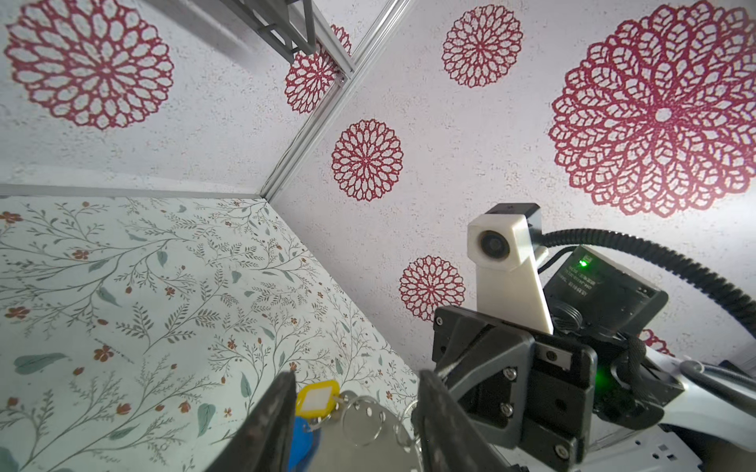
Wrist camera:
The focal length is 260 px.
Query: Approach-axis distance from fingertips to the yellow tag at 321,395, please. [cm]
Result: 2.7 cm.
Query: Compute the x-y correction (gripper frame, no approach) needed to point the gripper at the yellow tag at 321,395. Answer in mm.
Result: Left by 17 mm, down by 46 mm.
